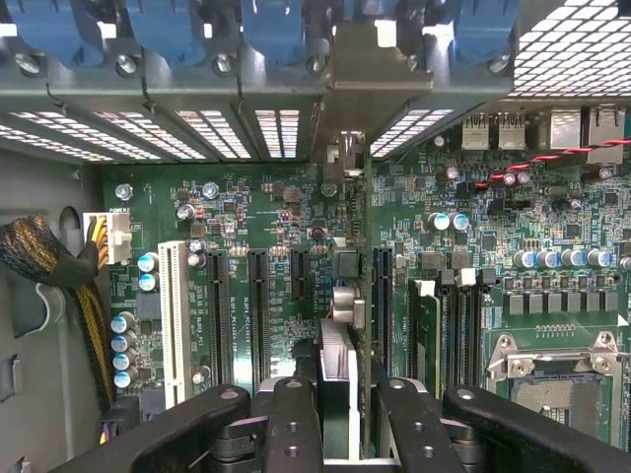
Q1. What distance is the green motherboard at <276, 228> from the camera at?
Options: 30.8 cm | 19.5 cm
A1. 19.5 cm

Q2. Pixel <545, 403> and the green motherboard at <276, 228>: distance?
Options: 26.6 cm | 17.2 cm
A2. 17.2 cm

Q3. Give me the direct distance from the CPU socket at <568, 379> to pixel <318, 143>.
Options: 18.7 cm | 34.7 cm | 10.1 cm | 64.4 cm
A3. 18.7 cm

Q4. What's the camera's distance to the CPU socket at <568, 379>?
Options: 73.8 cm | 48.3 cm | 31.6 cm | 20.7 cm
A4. 20.7 cm

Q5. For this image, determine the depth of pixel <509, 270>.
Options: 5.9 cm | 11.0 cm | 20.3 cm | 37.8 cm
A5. 20.3 cm

